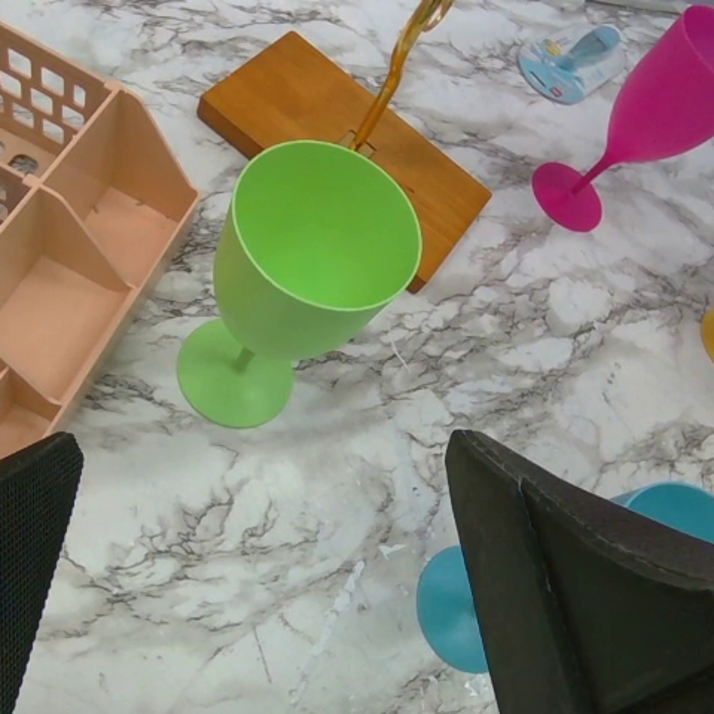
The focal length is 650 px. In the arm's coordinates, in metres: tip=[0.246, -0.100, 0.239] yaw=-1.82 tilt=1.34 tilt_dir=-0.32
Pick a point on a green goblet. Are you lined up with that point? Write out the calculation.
Green goblet: at (320, 246)
Where the gripper would land if lowered straight down: (146, 577)
Error right in the picture ~ 0.060 m
Error up in the picture ~ 0.148 m
Picture right, in the arm's axes = (cos(yaw), sin(yaw)) = (cos(-1.82), sin(-1.82)) = (-0.247, -0.969)
Picture up, in the arm's axes = (-sin(yaw), cos(yaw)) = (0.969, -0.247)
Move = error right * picture right + error up * picture up = 0.060 * (-0.247, -0.969) + 0.148 * (0.969, -0.247) = (0.129, -0.095) m
Goal = tip + move = (0.246, -0.100) + (0.129, -0.095) = (0.375, -0.195) m
Length of the move = sqrt(0.129**2 + (-0.095)**2) = 0.160 m
Lined up (within 0.02 m)? 0.160 >= 0.02, so no
